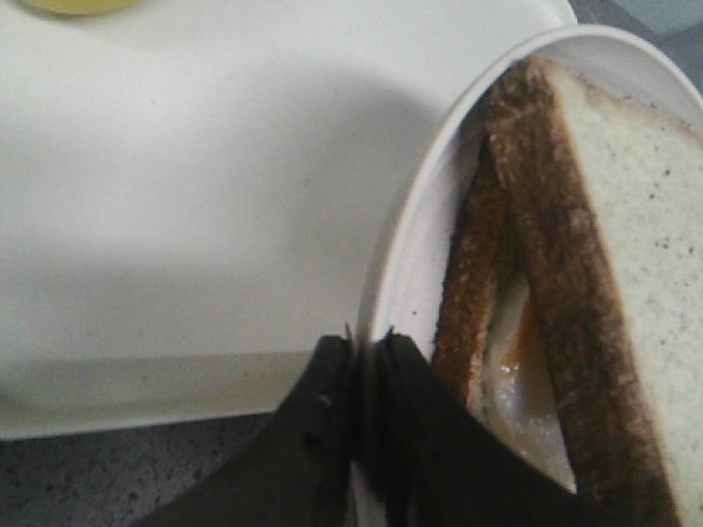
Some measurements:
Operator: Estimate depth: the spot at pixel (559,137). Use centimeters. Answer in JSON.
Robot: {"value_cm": 13.7}
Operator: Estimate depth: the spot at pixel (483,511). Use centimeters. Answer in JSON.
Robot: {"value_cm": 6.6}
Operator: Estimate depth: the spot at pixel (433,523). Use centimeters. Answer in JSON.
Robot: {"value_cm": 6.8}
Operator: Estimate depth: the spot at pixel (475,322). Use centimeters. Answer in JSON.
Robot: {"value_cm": 15.4}
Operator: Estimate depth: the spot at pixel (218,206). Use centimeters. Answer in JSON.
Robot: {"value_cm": 22.9}
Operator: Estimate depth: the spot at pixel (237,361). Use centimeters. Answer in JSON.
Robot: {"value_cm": 22.1}
